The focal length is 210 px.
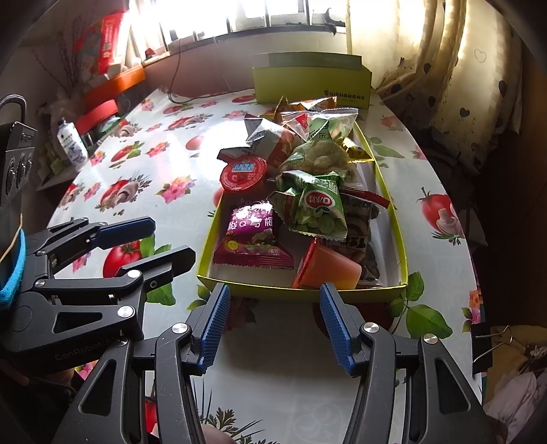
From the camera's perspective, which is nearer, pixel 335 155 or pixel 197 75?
pixel 335 155

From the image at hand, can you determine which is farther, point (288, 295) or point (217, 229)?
point (217, 229)

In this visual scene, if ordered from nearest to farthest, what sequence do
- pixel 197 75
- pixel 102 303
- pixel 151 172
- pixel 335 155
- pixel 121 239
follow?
1. pixel 102 303
2. pixel 121 239
3. pixel 335 155
4. pixel 151 172
5. pixel 197 75

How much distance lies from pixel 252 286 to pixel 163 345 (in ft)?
0.252

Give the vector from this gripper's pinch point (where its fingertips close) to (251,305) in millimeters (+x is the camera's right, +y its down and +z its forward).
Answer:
(-18, 22, 31)

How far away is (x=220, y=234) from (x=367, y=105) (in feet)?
1.495

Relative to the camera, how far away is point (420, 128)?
542mm

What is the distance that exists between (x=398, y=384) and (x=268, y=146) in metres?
0.244

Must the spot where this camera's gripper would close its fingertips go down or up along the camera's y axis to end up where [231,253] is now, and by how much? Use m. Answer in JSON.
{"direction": "up", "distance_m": 0.019}

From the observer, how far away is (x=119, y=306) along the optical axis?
0.070 metres

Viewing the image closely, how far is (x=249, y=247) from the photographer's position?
0.161 m

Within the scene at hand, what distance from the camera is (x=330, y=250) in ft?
0.449

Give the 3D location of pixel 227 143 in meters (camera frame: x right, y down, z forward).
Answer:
(-0.077, -0.150, 0.326)

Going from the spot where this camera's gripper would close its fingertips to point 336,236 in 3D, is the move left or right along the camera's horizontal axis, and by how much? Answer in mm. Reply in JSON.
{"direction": "right", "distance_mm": 37}

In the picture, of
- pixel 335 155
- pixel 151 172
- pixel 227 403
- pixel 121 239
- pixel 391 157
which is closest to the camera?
pixel 227 403

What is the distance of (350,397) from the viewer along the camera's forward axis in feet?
0.350

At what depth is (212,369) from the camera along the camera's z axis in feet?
0.425

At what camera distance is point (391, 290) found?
4.81 inches

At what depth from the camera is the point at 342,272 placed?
0.135 m

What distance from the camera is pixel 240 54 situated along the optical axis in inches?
21.69

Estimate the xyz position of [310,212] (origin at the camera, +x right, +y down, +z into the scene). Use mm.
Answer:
(24, -13, 135)

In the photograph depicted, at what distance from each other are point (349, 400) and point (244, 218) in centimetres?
16.4

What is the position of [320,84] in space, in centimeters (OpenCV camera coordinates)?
(10.7, -33.3, 38.0)

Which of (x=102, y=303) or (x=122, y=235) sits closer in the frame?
(x=102, y=303)

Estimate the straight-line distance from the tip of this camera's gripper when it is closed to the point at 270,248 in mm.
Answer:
37

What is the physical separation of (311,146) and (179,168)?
0.219 meters

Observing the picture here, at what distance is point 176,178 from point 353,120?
0.248m
